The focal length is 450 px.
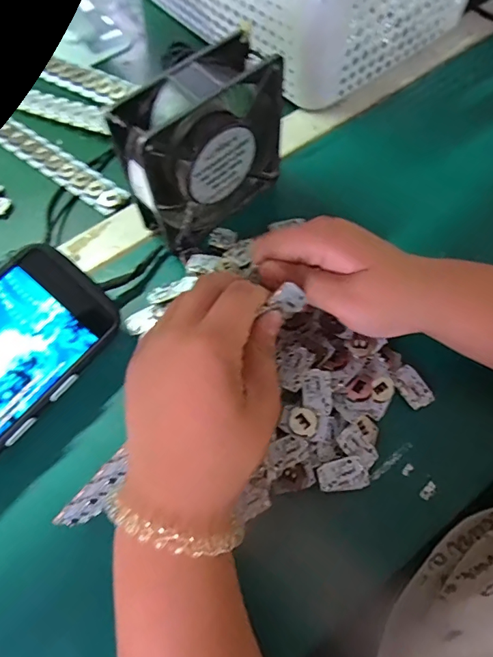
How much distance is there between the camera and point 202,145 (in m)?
0.306

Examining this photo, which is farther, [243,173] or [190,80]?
[243,173]

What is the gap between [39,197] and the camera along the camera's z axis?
0.413 metres

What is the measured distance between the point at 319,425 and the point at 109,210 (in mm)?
263

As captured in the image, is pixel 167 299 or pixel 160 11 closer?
pixel 167 299

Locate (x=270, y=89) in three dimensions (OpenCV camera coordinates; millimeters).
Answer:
(16, -167, 315)

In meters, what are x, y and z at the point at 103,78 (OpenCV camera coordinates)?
(-0.145, -0.253, 0.456)

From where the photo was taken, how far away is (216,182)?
0.339 m

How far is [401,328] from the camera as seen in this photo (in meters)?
0.265

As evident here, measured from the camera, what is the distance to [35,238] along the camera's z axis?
39.6cm

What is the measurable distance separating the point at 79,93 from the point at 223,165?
236mm

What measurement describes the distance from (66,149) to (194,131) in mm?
197

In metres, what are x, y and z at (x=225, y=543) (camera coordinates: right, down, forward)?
(-0.009, 0.096, 0.201)

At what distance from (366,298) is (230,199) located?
17.3cm

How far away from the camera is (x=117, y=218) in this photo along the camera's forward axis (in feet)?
1.292

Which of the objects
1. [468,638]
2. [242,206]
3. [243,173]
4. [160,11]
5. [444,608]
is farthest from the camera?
[160,11]

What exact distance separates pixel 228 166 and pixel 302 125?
141 mm

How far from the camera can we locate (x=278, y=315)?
0.807ft

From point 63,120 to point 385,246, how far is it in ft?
1.164

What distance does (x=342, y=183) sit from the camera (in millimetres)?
424

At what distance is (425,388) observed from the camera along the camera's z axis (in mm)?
316

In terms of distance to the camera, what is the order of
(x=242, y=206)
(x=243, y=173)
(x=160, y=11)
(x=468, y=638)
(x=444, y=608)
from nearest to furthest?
1. (x=468, y=638)
2. (x=444, y=608)
3. (x=243, y=173)
4. (x=242, y=206)
5. (x=160, y=11)

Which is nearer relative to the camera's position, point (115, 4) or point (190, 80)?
point (190, 80)
